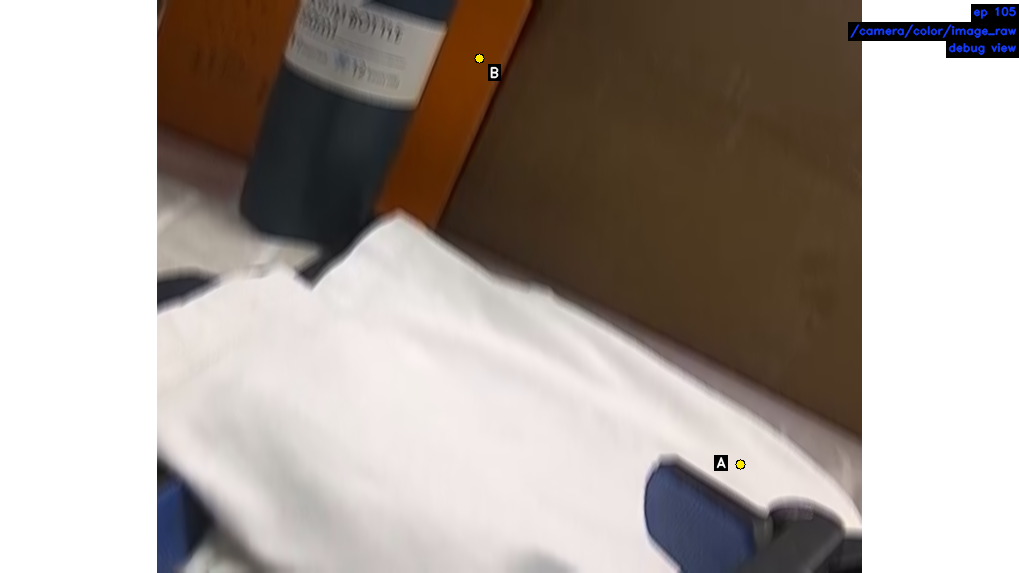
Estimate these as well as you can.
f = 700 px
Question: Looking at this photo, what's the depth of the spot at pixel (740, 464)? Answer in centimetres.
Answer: Roughly 22.6 cm from the viewpoint.

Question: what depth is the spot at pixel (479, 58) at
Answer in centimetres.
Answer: The depth is 36.5 cm.

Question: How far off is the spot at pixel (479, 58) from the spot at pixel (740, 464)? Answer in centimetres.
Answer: ~24.5 cm

